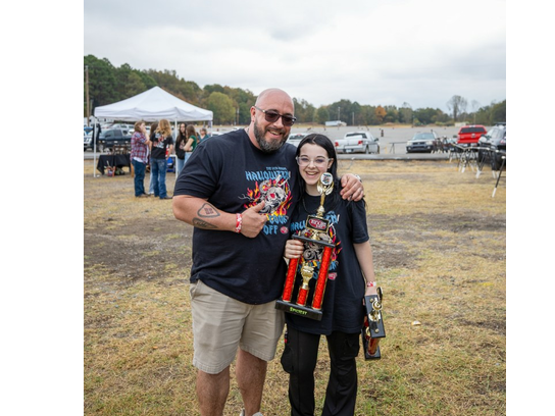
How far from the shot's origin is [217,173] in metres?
2.42

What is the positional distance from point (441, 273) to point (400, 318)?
5.20 ft

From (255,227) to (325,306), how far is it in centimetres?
55

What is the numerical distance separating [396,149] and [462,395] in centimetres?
3827

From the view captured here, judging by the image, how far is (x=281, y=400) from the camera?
328cm

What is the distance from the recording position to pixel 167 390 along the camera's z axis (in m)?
3.40

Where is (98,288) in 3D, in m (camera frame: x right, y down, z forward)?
(-1.94, 0.87, 5.58)

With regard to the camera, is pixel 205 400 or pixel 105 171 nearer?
pixel 205 400

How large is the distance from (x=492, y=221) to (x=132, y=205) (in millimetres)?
7390

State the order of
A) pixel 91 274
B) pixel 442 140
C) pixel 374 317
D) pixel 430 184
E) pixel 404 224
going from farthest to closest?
pixel 442 140 > pixel 430 184 > pixel 404 224 > pixel 91 274 > pixel 374 317

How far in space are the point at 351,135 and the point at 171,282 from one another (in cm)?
2829

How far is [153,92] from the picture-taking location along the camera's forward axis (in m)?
16.8

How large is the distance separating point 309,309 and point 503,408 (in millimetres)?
1607

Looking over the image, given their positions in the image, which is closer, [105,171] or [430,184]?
[430,184]

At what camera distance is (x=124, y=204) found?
11.3m

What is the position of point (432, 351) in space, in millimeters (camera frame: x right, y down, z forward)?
(1190, 1104, 3862)

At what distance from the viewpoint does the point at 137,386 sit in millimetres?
3446

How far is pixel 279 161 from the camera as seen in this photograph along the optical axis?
2.55 m

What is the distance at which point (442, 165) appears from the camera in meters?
22.3

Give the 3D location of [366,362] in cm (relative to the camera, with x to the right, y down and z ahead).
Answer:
(67, 116, 377)

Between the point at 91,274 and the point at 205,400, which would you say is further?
the point at 91,274

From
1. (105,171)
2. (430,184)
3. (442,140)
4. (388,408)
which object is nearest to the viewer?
(388,408)

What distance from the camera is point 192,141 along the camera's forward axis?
40.4 feet
